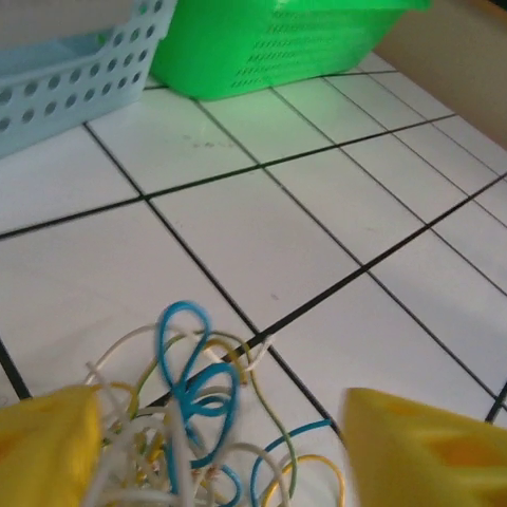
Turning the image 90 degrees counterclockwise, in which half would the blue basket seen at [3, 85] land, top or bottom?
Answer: bottom
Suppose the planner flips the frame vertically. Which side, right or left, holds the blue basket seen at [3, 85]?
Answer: left
